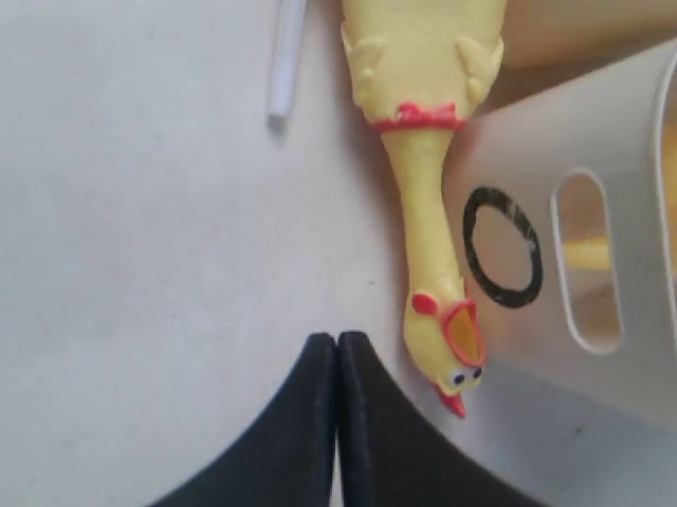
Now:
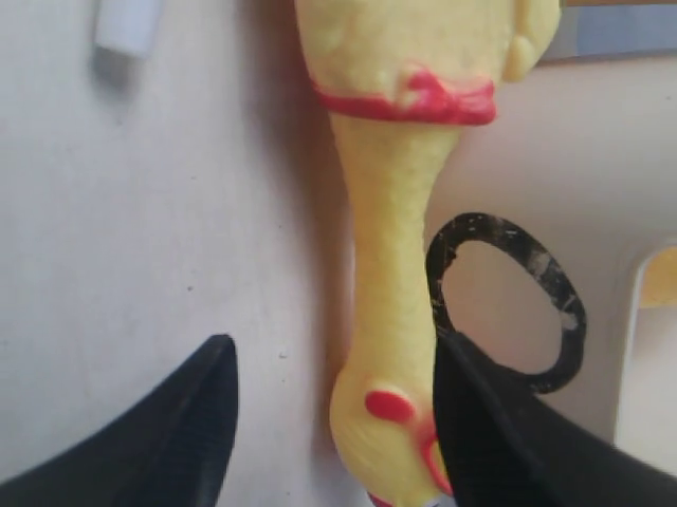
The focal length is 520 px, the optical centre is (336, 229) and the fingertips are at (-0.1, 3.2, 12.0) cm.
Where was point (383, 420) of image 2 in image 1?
[423, 315]
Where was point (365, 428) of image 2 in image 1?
[416, 323]
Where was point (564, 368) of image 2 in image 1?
[536, 278]
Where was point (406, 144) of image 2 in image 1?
[408, 141]
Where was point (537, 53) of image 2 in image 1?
[487, 85]
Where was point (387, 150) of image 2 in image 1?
[400, 146]
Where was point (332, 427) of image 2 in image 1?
[405, 334]
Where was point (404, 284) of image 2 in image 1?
[421, 223]
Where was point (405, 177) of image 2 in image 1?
[414, 161]
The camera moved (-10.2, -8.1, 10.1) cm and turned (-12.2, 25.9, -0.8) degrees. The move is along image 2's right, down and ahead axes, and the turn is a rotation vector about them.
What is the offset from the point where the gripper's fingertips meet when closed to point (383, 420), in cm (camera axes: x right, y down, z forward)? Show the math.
Match in image 1: (423, 315)
Lens distortion: small
Corrected for the turn = (423, 315) rotated by (12.2, -25.9, 0.8) degrees = (182, 202)
Shift in y = 202 - 420 = -218 px
Pixels from centre = 202 - 229 = -27 px
Depth = (focal length * move down - pixels from centre * move ahead) / shift = (520 * (-8.1) - (-27) * 10.1) / (-218) = (-4212 - (-272.7)) / (-218) = -3939.3 / (-218) = 18.1 cm
Right of the camera = (x - centre x) * depth / focal length = (383 - 336) * 18.1 / 520 = 1.6 cm
Down from the camera = (y - centre y) * depth / focal length = (420 - 229) * 18.1 / 520 = 6.6 cm
From the fingertips = (right, down, depth) - fingertips = (1.6, 6.6, 18.1) - (-0.1, 3.2, 12.0) = (1.7, 3.4, 6.1) cm
If I closed now, would that point be between the fingertips? no
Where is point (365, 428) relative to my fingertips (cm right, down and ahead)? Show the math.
Match in image 1: (416, 323)
Lens distortion: small
Corrected for the turn = (416, 323) rotated by (12.2, -25.9, 0.8) degrees = (175, 210)
Shift in y = 210 - 428 = -218 px
Pixels from centre = 210 - 229 = -19 px
Depth = (focal length * move down - pixels from centre * move ahead) / shift = (520 * (-8.1) - (-19) * 10.1) / (-218) = (-4212 - (-191.9)) / (-218) = -4020.1 / (-218) = 18.4 cm
Right of the camera = (x - centre x) * depth / focal length = (365 - 336) * 18.4 / 520 = 1.0 cm
Down from the camera = (y - centre y) * depth / focal length = (428 - 229) * 18.4 / 520 = 7.0 cm
From the fingertips = (right, down, depth) - fingertips = (1.0, 7.0, 18.4) - (-0.1, 3.2, 12.0) = (1.1, 3.8, 6.4) cm
If I closed now, would that point be between the fingertips? no
